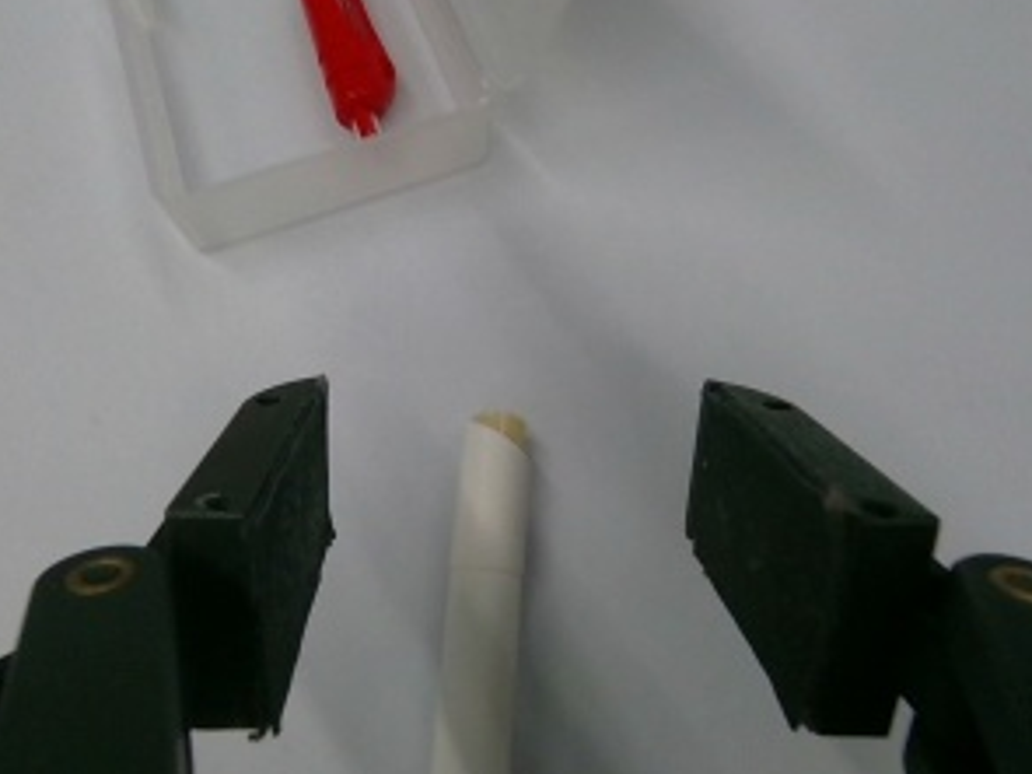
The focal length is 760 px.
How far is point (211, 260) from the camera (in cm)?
16.8
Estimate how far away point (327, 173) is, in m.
0.161
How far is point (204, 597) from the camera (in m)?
0.069
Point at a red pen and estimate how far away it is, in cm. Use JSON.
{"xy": [358, 68], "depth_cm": 17.3}
